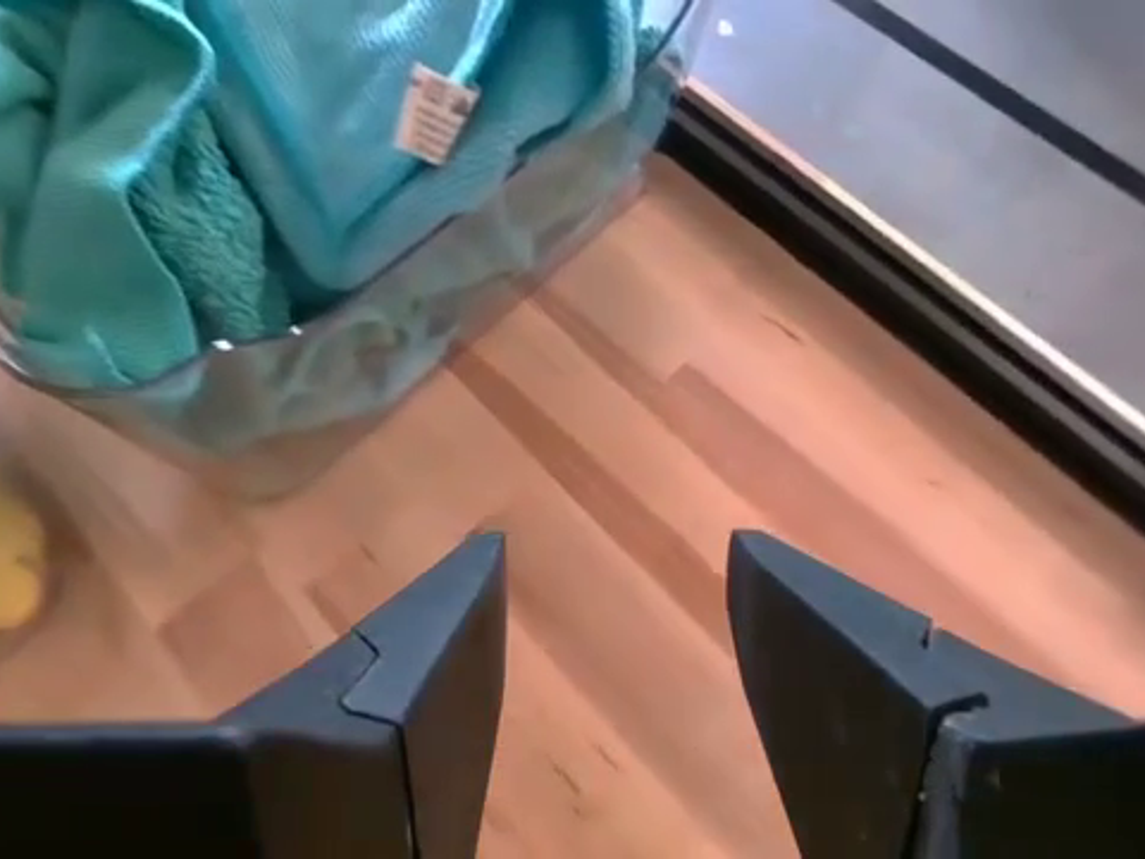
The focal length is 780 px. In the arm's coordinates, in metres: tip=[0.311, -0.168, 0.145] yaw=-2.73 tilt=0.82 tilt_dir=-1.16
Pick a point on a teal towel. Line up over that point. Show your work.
Teal towel: at (25, 115)
Spot straight below the gripper: (584, 703)
Error right in the picture ≈ -0.141 m
Error up in the picture ≈ 0.119 m
Picture right, in the arm's axes = (cos(yaw), sin(yaw)) = (cos(-2.73), sin(-2.73)) = (-0.916, -0.400)
Picture up, in the arm's axes = (-sin(yaw), cos(yaw)) = (0.400, -0.916)
Move = error right × picture right + error up × picture up = -0.141 × (-0.916, -0.400) + 0.119 × (0.400, -0.916) = (0.177, -0.053) m
Target = tip + move = (0.311, -0.168) + (0.177, -0.053) = (0.488, -0.221) m
Distance to move = √(0.177² + (-0.053)²) = 0.185 m
Lined up already (within 0.02 m)? 0.185 ≥ 0.02, so no
